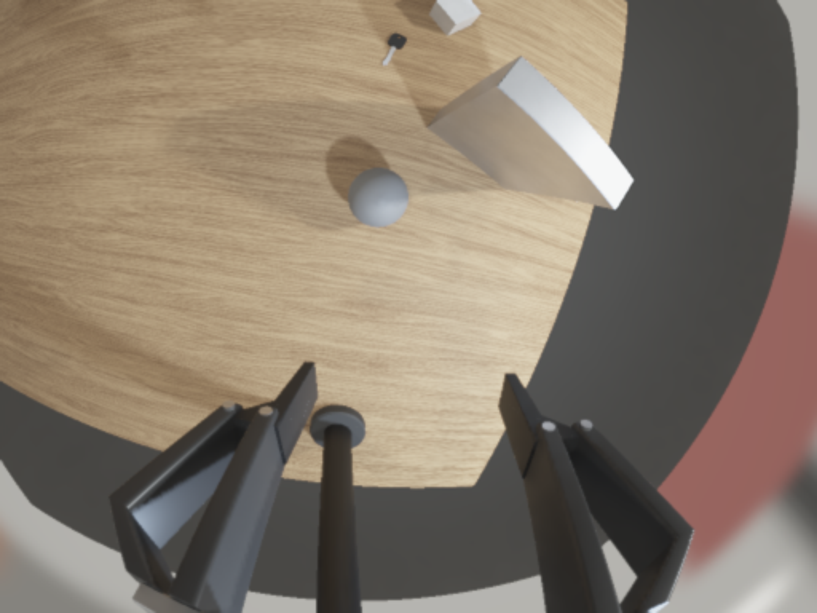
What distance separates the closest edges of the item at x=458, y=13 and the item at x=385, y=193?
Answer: 19.7 cm
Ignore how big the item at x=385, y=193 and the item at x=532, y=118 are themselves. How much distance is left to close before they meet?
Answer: 7.0 cm
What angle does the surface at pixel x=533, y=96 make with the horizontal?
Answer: 0 deg
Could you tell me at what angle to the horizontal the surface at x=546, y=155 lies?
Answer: 90 deg
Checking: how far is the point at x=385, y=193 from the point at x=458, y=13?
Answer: 24.2 cm
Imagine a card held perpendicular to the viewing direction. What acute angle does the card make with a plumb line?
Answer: 66 deg
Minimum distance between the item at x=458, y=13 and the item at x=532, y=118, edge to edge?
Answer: 10.4 cm
